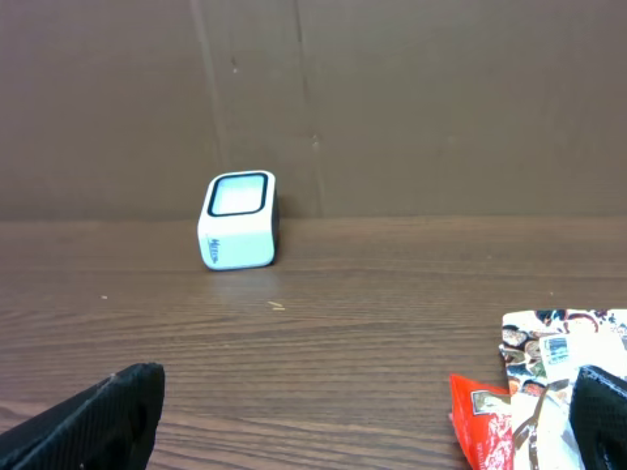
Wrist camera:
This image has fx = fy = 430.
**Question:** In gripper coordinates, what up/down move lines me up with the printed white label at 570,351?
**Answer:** Move the gripper 4 in down.

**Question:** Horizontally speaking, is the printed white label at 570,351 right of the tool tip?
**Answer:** Yes.

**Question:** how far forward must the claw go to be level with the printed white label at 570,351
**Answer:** Estimated 6 in.

